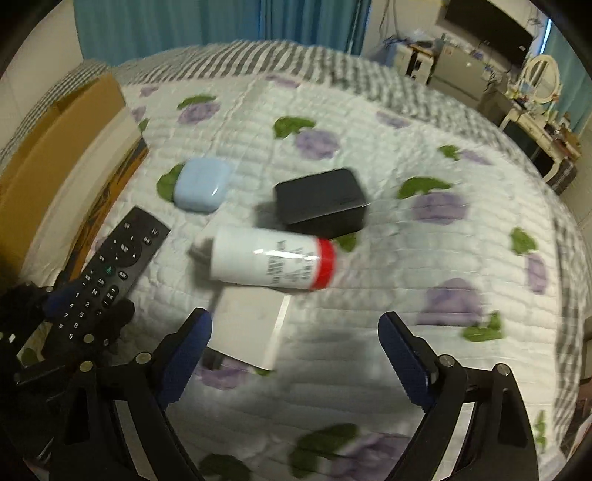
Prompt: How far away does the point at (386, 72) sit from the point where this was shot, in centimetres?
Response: 29.0 cm

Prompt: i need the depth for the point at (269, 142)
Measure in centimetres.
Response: 20.3 cm

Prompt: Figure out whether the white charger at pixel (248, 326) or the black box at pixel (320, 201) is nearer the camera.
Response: The white charger

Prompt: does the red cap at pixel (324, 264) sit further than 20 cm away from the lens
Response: Nope

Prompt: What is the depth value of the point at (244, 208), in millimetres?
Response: 192 mm

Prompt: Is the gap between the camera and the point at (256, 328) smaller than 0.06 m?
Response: Nope

